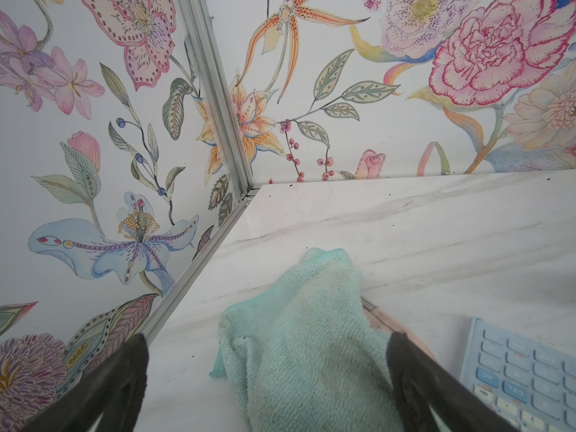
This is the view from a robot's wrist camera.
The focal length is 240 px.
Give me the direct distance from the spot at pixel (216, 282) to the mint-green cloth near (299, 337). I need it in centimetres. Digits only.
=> 17.6
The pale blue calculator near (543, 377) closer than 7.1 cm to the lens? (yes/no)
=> no
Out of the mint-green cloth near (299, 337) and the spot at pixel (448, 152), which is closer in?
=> mint-green cloth near (299, 337)
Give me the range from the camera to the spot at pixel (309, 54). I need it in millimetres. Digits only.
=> 413
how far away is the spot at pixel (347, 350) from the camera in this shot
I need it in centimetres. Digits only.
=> 13.9
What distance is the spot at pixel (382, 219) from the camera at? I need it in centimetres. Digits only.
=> 34.7
